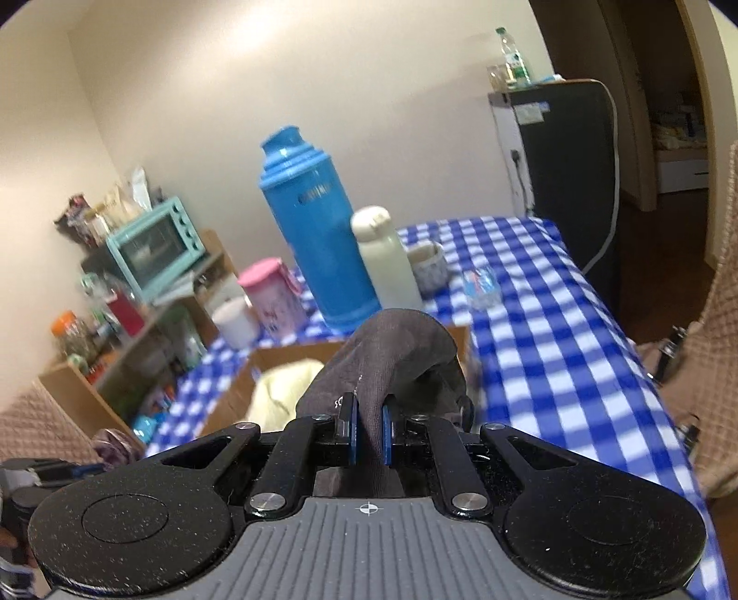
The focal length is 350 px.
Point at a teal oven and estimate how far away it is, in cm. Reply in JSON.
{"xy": [155, 249], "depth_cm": 116.8}
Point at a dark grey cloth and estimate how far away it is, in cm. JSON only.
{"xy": [401, 353], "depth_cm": 14.9}
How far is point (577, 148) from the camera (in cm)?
71.2
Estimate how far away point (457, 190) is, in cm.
114.3
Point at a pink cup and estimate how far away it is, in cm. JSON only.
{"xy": [272, 290], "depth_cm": 61.5}
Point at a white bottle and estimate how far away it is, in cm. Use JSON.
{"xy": [380, 246], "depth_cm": 49.6}
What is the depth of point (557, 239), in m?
0.62
